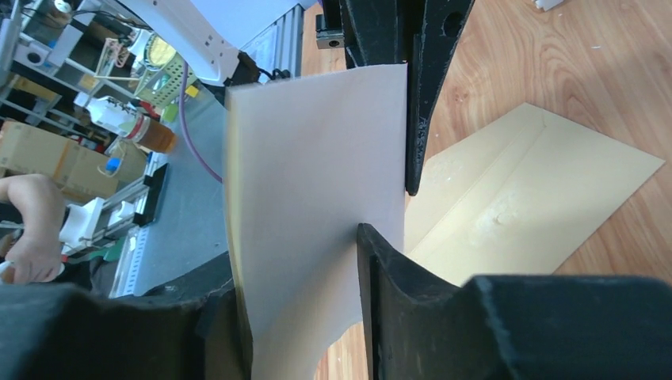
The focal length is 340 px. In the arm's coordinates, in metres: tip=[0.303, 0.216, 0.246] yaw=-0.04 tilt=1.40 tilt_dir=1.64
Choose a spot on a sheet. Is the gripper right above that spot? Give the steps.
Sheet: at (524, 188)
Spot straight below the gripper: (469, 304)
Offset right in the picture ≈ 0.073 m
Offset up in the picture ≈ 0.101 m
Picture right, in the arm's axes = (cos(yaw), sin(yaw)) = (cos(-0.04), sin(-0.04)) = (0.999, -0.040)
Picture up, in the arm's axes = (-sin(yaw), cos(yaw)) = (0.040, 0.999)
Move = offset right × picture right + offset up × picture up = 0.073 × (0.999, -0.040) + 0.101 × (0.040, 0.999) = (0.077, 0.098) m
Goal = tip + move = (0.303, 0.216) + (0.077, 0.098) = (0.380, 0.314) m
Distance to move = √(0.077² + 0.098²) = 0.125 m
Lined up (within 0.02 m)? 0.125 ≥ 0.02, so no
